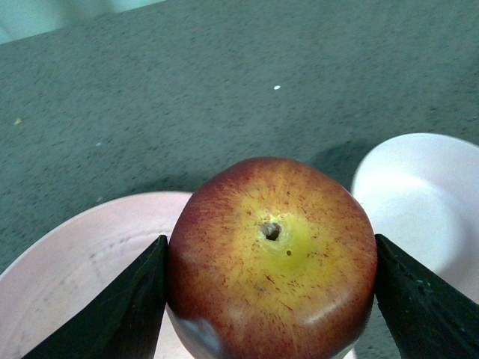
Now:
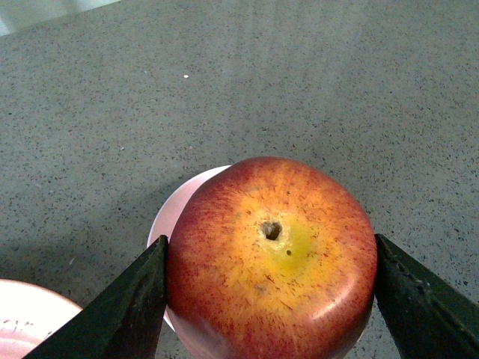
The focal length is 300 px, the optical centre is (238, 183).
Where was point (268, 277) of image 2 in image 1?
moved
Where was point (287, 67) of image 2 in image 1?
[455, 48]
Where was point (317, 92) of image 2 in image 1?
out of view
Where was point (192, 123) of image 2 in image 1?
[358, 93]
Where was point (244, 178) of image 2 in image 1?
moved
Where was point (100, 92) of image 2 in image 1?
[269, 54]
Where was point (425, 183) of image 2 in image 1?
out of view
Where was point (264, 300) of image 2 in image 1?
moved
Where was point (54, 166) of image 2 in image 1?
[232, 114]
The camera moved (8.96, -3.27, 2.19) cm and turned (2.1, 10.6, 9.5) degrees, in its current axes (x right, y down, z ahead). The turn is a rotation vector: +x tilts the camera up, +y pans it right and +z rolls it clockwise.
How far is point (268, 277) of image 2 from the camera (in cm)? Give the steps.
In image 1: it moved, so can't triangulate
Depth ≈ 7.9 cm
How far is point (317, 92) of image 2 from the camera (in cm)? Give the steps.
In image 1: out of view, so can't triangulate
Depth ≈ 31.9 cm
